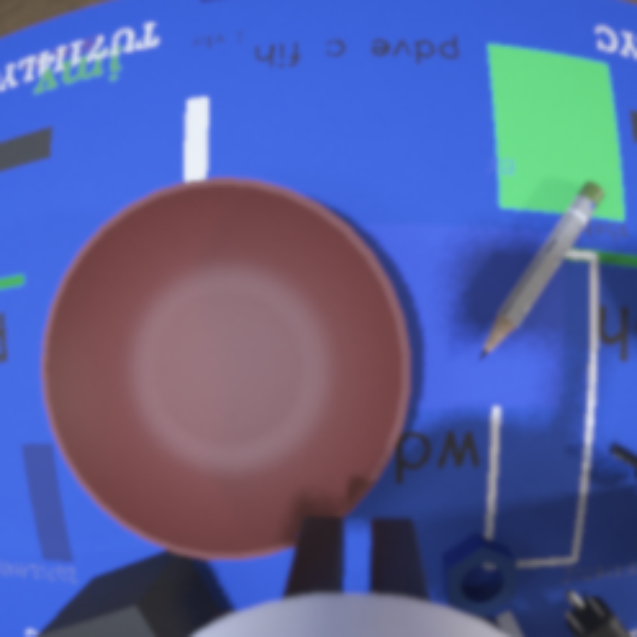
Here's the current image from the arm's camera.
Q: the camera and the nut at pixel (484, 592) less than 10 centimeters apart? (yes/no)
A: No
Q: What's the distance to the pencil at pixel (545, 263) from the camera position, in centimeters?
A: About 20.1 centimeters
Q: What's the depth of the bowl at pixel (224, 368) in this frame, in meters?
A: About 0.215 meters
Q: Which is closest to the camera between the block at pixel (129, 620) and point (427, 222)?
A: The block at pixel (129, 620)
